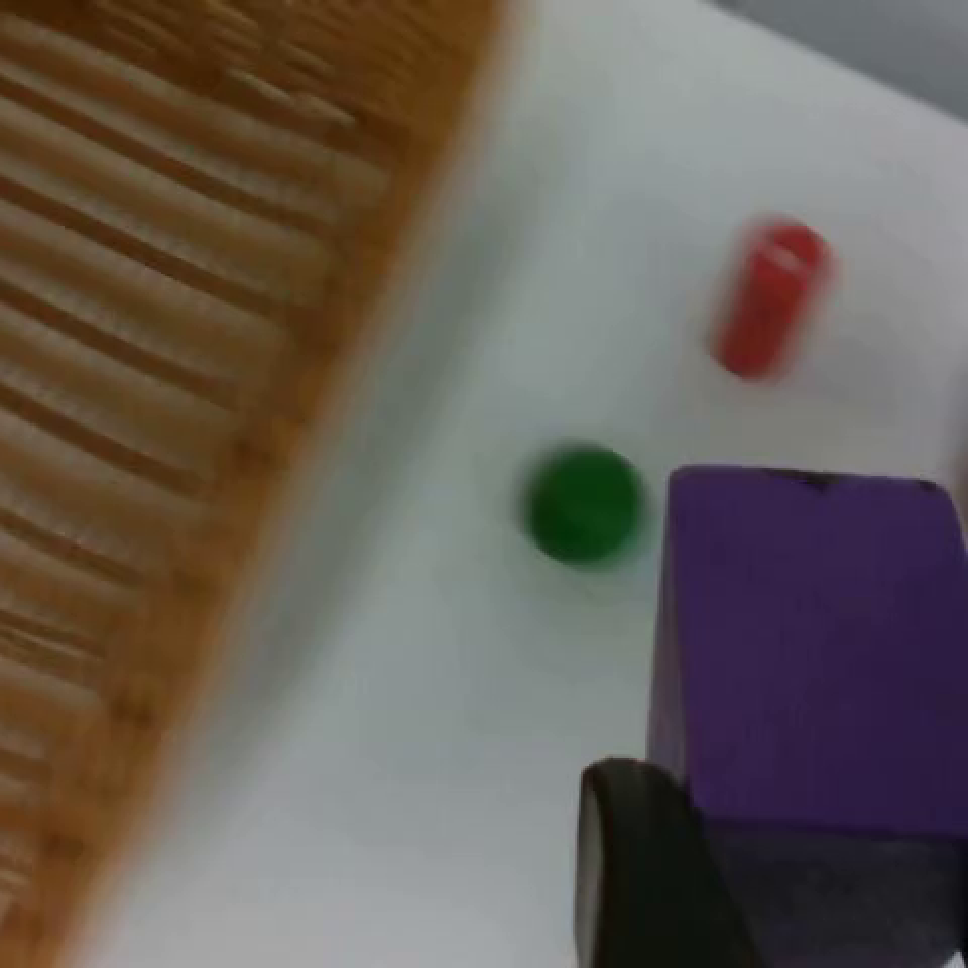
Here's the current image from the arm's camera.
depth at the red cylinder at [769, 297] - 43.2 centimetres.
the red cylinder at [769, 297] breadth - 3.0 centimetres.
